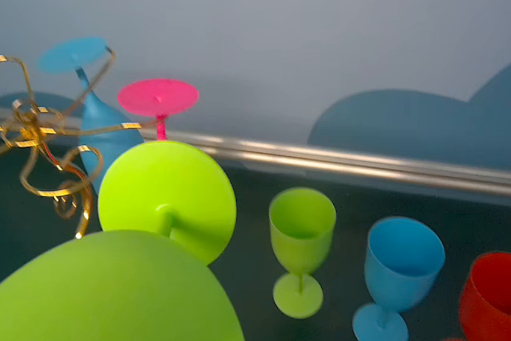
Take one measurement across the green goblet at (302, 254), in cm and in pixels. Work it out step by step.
Real size ≈ 18.8 cm
Opposite edges: (302, 188), (302, 318)
Size in the image = 318 - 188 = 130 px
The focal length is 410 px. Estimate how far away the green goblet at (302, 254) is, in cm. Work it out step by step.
Distance = focal length * real size / size in the image = 410 * 18.8 / 130 = 59.3 cm
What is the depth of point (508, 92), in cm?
61.1
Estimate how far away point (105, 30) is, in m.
0.719
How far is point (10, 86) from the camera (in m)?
0.866
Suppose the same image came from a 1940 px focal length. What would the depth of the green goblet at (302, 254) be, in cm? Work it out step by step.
Distance = focal length * real size / size in the image = 1940 * 18.8 / 130 = 280.6 cm
